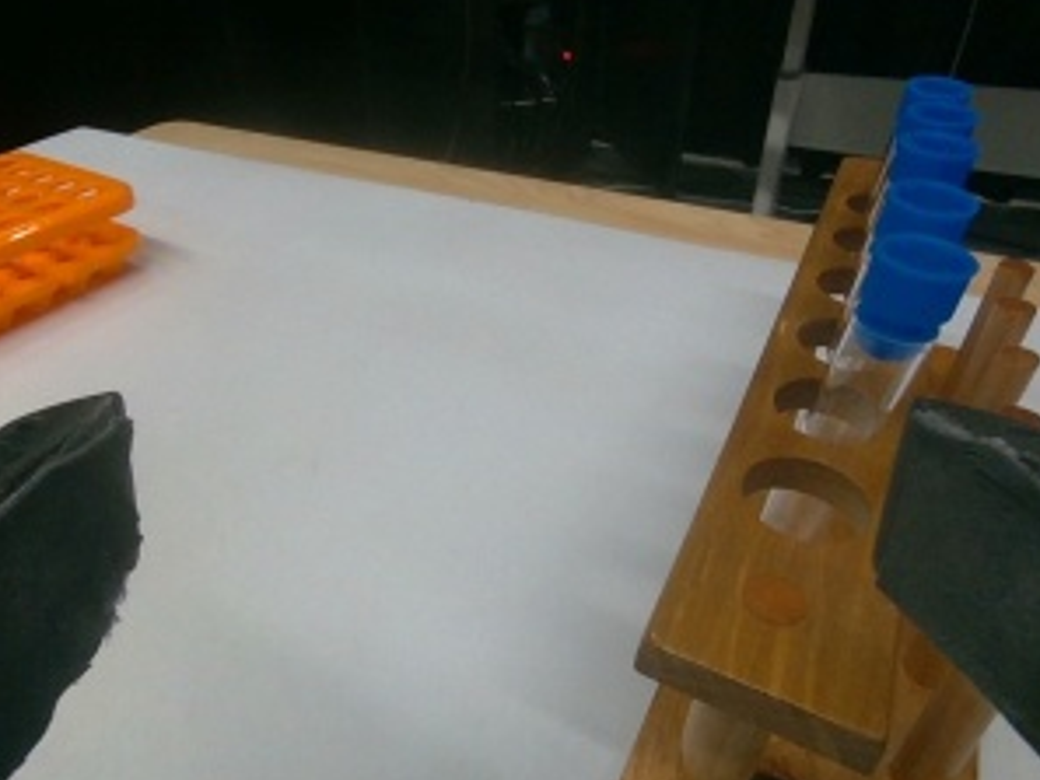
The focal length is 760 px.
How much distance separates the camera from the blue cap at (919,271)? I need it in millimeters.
134
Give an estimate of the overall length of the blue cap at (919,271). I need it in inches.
0.9
